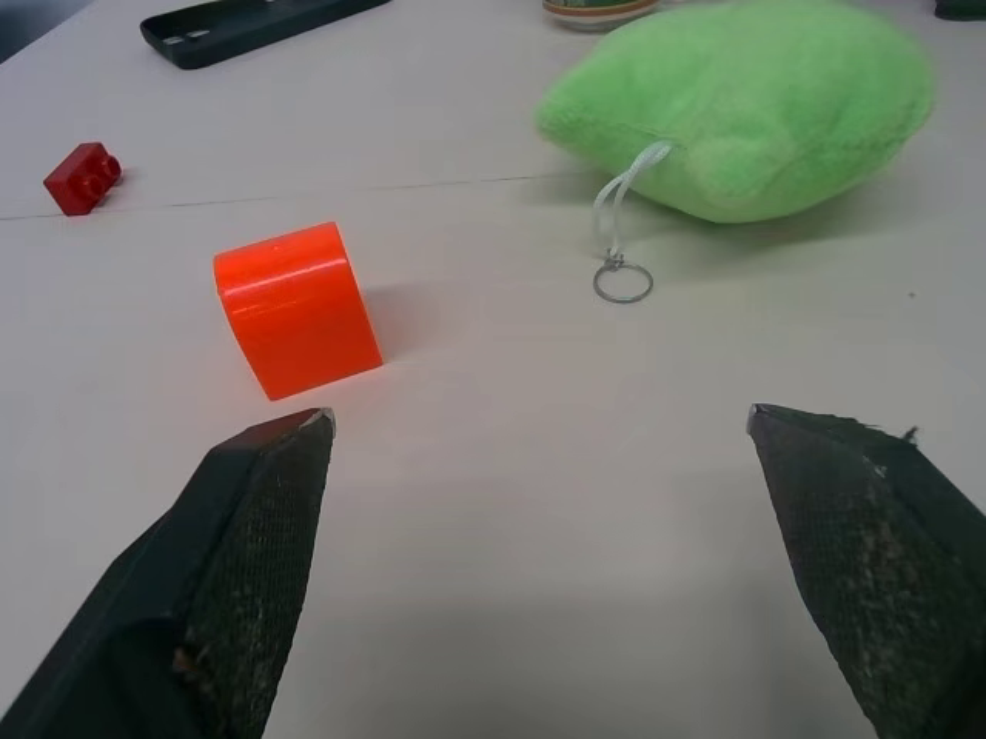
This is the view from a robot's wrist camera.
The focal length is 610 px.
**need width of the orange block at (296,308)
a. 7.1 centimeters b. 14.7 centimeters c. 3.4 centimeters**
c

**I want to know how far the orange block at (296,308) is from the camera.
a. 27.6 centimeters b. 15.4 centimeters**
b

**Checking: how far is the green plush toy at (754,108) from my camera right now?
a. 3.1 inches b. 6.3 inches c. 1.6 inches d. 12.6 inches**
b

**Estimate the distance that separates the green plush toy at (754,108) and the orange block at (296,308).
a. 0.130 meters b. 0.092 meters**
a

